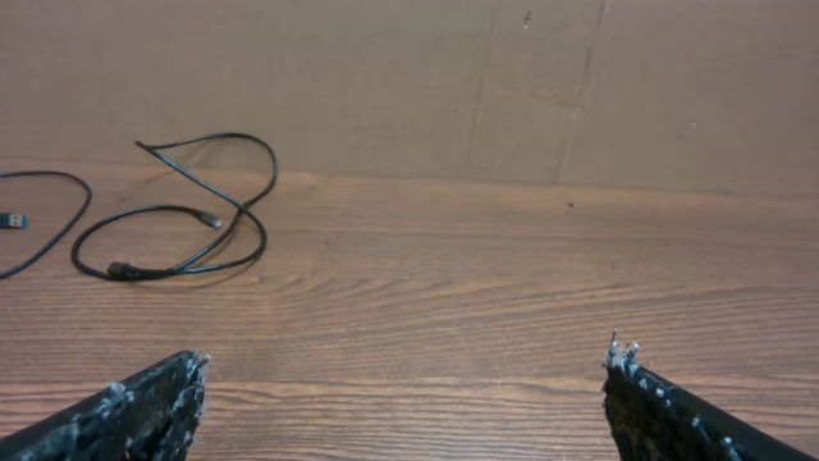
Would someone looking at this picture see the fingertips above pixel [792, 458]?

Yes.

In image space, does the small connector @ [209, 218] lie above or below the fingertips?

Above.

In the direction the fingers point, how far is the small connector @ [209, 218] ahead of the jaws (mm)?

355 mm.

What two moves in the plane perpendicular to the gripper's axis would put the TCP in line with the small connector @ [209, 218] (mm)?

228 mm to the left; 121 mm down.

